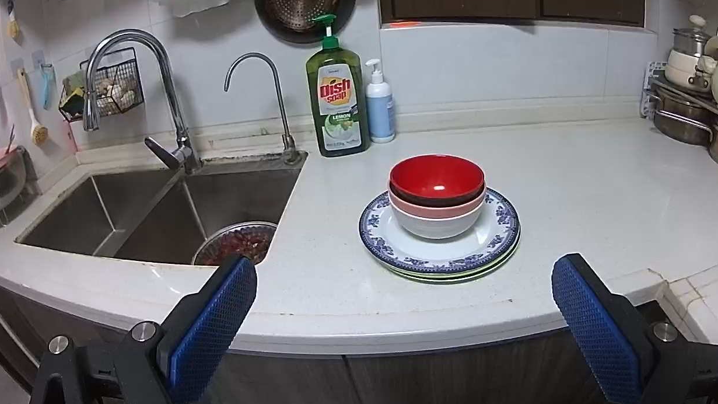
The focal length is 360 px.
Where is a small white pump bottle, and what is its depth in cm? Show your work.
Position in the image: (379, 105)
Edge pixels: (375, 59), (383, 142)
Span in pixels = sqrt((383 - 375)^2 + (142 - 59)^2) = 83 px
True span ≈ 18.2 cm
Depth = focal length * true span / span in pixels = 360 * 18.2 / 83 = 78.9 cm
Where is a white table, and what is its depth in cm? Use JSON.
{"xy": [613, 190], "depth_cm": 54.7}
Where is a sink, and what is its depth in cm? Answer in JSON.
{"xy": [175, 207], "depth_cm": 70.3}
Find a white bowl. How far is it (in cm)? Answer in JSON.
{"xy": [438, 225], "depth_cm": 41.8}
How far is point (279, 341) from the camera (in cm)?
34.0
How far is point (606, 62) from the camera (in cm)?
80.1
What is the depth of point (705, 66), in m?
0.585
